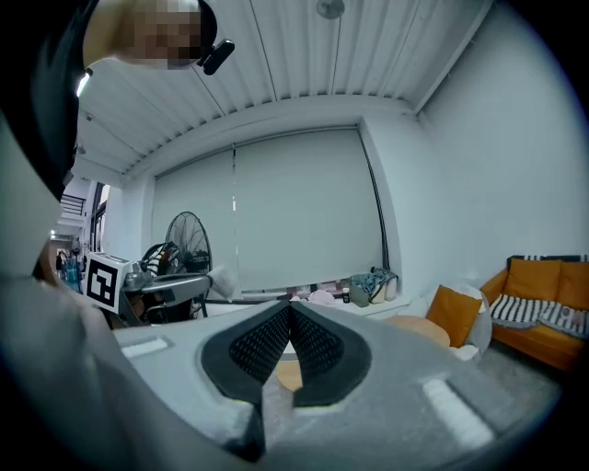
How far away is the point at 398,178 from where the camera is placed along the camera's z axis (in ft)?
3.988

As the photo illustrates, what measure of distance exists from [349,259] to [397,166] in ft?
3.799

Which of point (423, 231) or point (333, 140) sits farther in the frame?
point (333, 140)

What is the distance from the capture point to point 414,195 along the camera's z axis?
46.09 inches

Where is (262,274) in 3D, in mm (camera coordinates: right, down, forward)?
(-342, 455, 1493)

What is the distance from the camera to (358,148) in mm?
1530

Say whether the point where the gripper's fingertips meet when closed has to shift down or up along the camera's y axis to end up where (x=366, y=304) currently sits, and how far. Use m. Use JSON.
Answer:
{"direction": "down", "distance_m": 0.616}

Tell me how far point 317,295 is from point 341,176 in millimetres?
1362

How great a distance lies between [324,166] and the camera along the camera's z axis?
1545mm

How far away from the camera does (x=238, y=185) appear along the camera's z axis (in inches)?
63.94

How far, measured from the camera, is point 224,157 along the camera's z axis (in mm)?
1695

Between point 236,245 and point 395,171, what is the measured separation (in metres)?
1.949

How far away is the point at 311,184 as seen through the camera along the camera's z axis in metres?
1.537

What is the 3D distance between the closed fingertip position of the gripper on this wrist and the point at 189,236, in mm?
1291

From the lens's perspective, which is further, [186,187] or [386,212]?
[186,187]

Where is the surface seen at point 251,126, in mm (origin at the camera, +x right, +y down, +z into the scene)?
(-528, -1357, 1467)

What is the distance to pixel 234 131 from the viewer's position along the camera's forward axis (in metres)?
1.490

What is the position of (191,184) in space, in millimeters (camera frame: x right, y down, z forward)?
(-1490, -724, 1717)

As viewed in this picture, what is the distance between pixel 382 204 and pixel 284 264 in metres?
1.272

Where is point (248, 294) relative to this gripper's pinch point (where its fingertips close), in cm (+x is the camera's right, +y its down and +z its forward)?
(-50.8, 65.5, 138.8)

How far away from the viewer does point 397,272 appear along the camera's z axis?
3.929ft

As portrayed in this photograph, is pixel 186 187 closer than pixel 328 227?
No

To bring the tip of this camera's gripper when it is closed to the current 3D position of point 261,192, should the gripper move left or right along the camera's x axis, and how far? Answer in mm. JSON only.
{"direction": "left", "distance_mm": 366}

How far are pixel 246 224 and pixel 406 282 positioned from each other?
5.949ft

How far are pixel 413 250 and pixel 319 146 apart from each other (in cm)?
159.5
